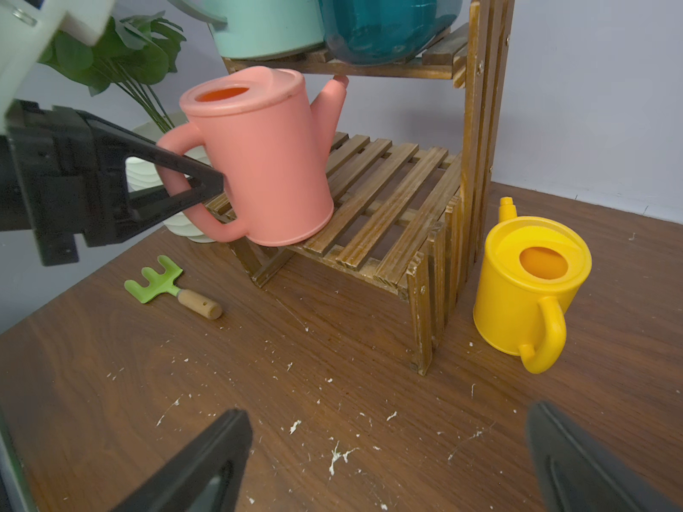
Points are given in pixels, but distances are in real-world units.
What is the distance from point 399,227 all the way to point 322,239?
75 mm

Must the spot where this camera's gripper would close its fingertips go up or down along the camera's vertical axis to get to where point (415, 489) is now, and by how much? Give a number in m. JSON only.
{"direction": "down", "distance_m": 0.149}

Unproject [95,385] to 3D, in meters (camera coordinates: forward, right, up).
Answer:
(0.439, -0.330, -0.165)

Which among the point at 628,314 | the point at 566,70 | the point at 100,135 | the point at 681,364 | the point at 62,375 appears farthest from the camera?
the point at 62,375

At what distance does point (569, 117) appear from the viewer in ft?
1.31

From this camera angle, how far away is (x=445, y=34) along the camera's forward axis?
0.728ft

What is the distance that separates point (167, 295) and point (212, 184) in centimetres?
35.7

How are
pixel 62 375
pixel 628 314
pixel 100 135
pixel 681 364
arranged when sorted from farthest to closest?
pixel 62 375 > pixel 628 314 > pixel 681 364 > pixel 100 135

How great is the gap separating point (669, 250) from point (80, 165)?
0.61 m

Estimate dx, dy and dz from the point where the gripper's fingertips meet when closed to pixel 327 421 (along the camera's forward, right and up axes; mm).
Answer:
(222, -27, -117)

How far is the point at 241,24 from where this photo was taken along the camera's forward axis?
0.27 metres

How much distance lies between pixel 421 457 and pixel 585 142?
1.579 ft

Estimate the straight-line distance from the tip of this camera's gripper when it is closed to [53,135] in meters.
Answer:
0.20

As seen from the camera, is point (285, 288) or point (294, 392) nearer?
point (294, 392)

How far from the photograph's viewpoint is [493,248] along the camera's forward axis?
26.4cm

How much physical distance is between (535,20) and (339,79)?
0.32 meters

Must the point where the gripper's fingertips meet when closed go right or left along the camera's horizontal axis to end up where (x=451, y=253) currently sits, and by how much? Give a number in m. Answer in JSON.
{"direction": "right", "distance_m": 0.099}

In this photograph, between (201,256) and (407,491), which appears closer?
(407,491)

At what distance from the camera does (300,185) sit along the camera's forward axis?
25.7cm

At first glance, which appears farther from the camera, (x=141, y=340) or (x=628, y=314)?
(x=141, y=340)

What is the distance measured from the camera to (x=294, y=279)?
18.58 inches

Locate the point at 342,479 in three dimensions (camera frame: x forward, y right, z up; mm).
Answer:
(277, 3, -201)

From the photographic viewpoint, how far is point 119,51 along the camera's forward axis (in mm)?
416

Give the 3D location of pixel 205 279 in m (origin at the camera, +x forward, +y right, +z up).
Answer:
(0.530, -0.230, -0.038)

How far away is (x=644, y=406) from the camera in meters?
0.24

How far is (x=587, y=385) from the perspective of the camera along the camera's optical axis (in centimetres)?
26.6

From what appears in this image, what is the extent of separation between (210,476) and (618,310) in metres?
0.43
